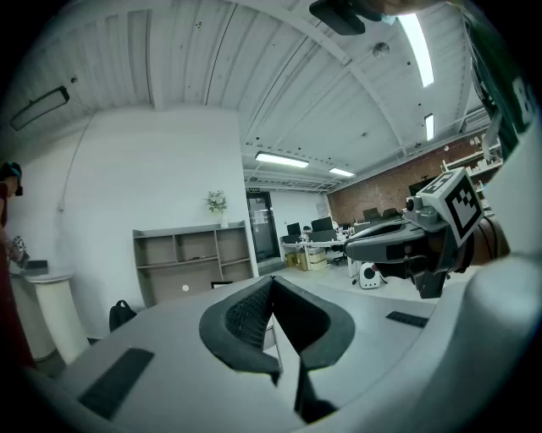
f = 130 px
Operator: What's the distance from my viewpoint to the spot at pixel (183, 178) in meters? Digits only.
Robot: 1.036
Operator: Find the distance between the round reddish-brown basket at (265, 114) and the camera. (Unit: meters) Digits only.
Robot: not in the image
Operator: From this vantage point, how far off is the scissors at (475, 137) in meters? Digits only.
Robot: scissors not visible
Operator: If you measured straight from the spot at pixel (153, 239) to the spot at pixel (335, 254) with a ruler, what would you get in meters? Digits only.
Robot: 4.508
